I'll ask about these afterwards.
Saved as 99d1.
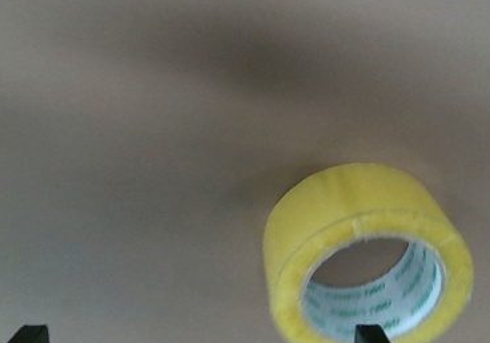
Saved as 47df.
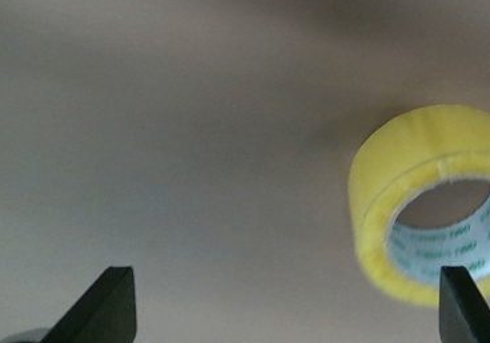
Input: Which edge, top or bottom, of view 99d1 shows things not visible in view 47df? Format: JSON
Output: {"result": "top"}
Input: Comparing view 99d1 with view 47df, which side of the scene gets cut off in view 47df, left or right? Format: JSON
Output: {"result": "right"}
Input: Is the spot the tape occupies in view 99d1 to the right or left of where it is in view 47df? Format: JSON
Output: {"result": "left"}
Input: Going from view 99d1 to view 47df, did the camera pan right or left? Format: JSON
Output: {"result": "left"}
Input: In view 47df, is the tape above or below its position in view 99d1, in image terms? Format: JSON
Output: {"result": "above"}
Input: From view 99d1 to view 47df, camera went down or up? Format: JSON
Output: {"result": "down"}
